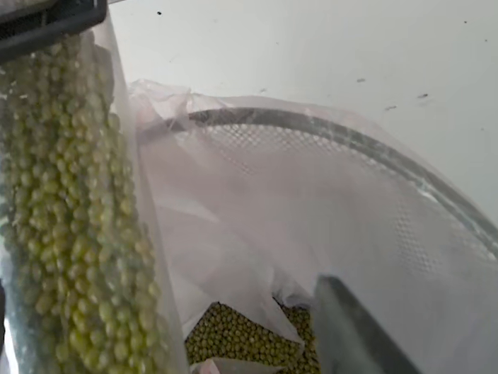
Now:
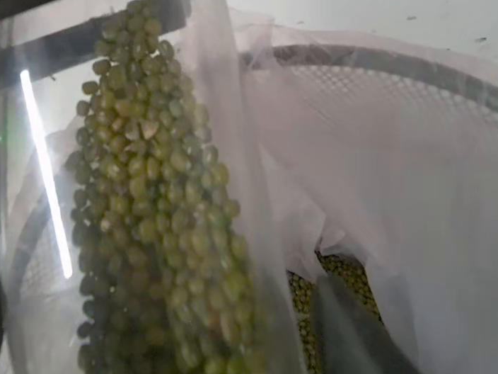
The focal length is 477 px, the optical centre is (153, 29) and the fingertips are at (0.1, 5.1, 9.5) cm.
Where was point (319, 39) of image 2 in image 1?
[228, 103]
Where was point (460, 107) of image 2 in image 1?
[335, 150]
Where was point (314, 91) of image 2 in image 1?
[225, 146]
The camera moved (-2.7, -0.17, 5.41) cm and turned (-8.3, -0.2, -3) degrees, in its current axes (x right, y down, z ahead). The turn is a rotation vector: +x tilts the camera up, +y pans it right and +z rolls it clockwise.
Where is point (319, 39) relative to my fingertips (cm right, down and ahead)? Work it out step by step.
Match in image 1: (228, 103)
Lens distortion: small
Without the rotation = (228, 103) rotated by (8.3, 0.2, 3) degrees = (227, 37)
Shift in x = 227 − 319 = -92 px
Pixels from centre = 227 − 153 = 74 px
Depth = (focal length × move right − pixels from centre × move ahead) ÷ shift = (477 × (-2.7) − 74 × 5.41) ÷ (-92) = (-1287.9 − 400.34) ÷ (-92) = -1688.24 ÷ (-92) = 18.4 cm
Right of the camera = (x − centre x) × depth ÷ focal length = (319 − 153) × 18.4 ÷ 477 = 6.4 cm
Down from the camera = (y − centre y) × depth ÷ focal length = (39 − 29) × 18.4 ÷ 477 = 0.4 cm
Offset = (right, down, depth) − fingertips = (6.4, 0.4, 18.4) − (0.1, 5.1, 9.5) = (6.3, -4.7, 8.9) cm
Would the fingertips close on that exact spot? no
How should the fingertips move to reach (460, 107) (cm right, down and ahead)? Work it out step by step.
Match in image 1: (335, 150)
Lens distortion: small
Without the rotation = (335, 150) rotated by (8.3, 0.2, 3) degrees = (327, 88)
Shift in x = 327 − 460 = -133 px
Pixels from centre = 327 − 153 = 174 px
Depth = (focal length × move right − pixels from centre × move ahead) ÷ shift = (477 × (-2.7) − 174 × 5.41) ÷ (-133) = (-1287.9 − 941.34) ÷ (-133) = -2229.24 ÷ (-133) = 16.8 cm
Right of the camera = (x − centre x) × depth ÷ focal length = (460 − 153) × 16.8 ÷ 477 = 10.8 cm
Down from the camera = (y − centre y) × depth ÷ focal length = (107 − 29) × 16.8 ÷ 477 = 2.7 cm
Offset = (right, down, depth) − fingertips = (10.8, 2.7, 16.8) − (0.1, 5.1, 9.5) = (10.7, -2.4, 7.3) cm
Would the fingertips close on that exact spot? no
